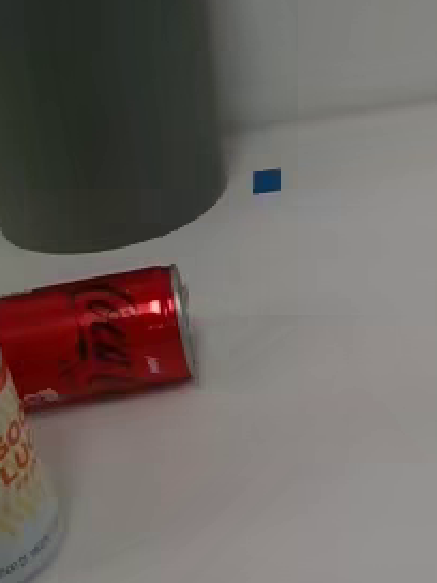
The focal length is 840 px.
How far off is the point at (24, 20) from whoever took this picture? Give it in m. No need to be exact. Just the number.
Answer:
0.45
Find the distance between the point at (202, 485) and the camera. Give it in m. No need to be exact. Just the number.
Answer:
0.33
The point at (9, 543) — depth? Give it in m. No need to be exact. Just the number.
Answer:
0.29
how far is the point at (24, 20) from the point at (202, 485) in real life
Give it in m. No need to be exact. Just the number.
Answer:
0.26
